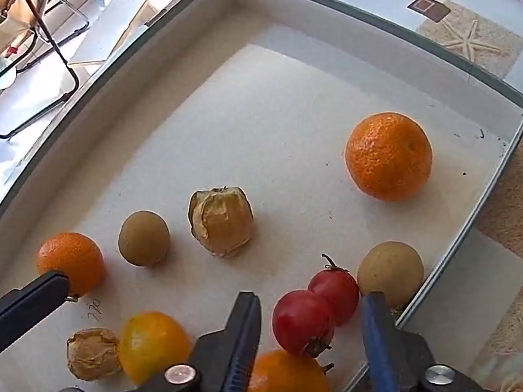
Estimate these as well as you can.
**As the camera sees it, on which side, left or right, is the small red tomato at <301, 316> free to be touched without a sideways swipe also catching the pale round fruit at <144, 236>?**
Right.

**With zero at the image's left edge, would a horizontal ruler reading at the small red tomato at <301, 316> exceed one at the orange at <387, 152>?**
No.

**Because of the orange at <387, 152>, which side of the frame is the safe lane, left or right?**
Left.

